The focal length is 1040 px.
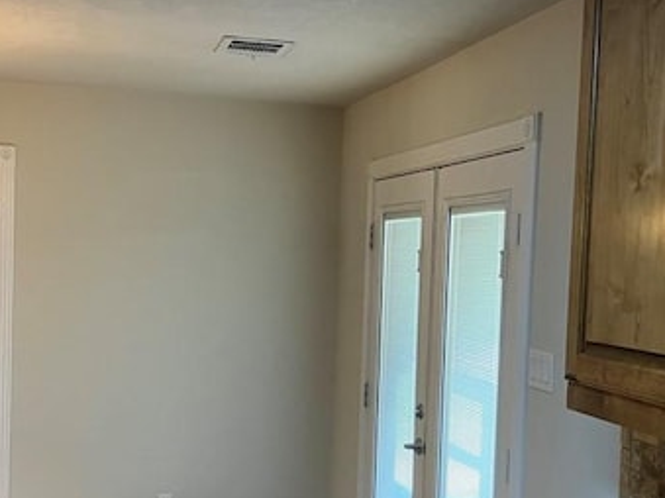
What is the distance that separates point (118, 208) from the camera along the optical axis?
488cm

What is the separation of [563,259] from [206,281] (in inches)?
96.7

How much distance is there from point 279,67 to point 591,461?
210cm

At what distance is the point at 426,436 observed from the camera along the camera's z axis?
3.86 meters

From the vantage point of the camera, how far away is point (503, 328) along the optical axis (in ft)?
10.5

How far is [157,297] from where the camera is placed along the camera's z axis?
16.2 feet

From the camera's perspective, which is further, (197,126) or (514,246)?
(197,126)

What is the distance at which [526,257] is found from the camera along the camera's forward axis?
3071 millimetres

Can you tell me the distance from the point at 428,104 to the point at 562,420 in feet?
5.09

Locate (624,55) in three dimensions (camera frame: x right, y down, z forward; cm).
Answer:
(53, -35, 188)

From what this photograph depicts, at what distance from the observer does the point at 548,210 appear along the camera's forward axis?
298cm

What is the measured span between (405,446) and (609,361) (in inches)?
90.9

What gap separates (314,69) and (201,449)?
6.46 feet

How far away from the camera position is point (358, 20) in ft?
10.8

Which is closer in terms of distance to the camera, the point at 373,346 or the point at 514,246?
the point at 514,246

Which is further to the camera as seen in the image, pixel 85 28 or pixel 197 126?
pixel 197 126

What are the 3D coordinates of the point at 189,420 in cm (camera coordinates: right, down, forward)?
(-69, 83, 497)

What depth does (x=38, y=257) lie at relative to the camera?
4793 millimetres

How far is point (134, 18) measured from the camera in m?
3.37

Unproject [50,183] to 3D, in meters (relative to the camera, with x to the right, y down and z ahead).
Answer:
(-1.29, -0.30, 4.80)

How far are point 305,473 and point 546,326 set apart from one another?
8.06 feet
